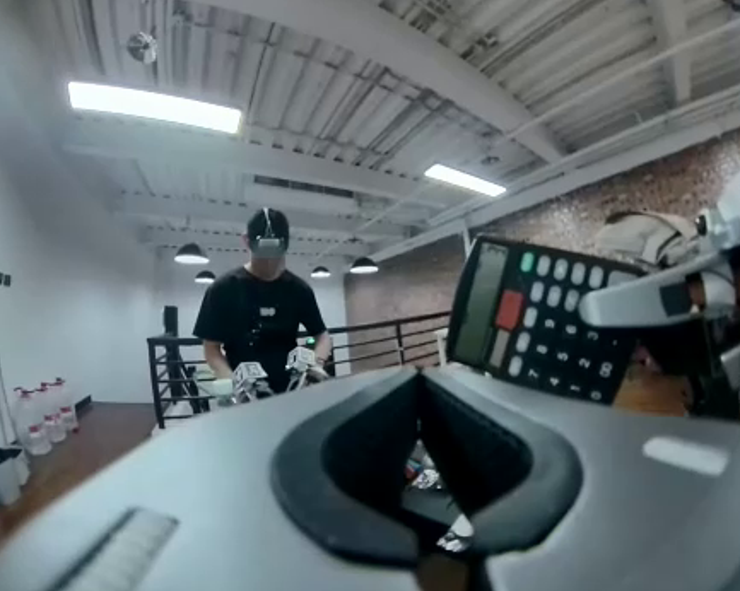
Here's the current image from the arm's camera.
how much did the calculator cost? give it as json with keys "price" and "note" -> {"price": null, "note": "can't tell the price from the photo"}
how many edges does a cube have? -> twelve edges
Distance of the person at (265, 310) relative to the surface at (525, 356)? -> 1.04 m
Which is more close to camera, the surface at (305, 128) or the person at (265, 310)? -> the person at (265, 310)
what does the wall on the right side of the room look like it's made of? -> it looks like it's made of brick.
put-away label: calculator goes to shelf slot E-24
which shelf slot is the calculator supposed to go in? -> it's supposed to go in slot E-24.
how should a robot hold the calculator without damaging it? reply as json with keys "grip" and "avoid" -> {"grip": "gently by the side edges", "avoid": "pressing on the screen or buttons"}
